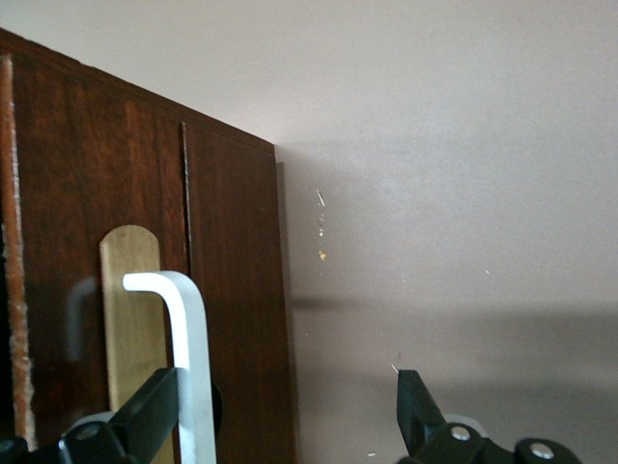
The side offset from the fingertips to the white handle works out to 0.04 meters left.
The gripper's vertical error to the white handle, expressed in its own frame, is 0.04 meters up.
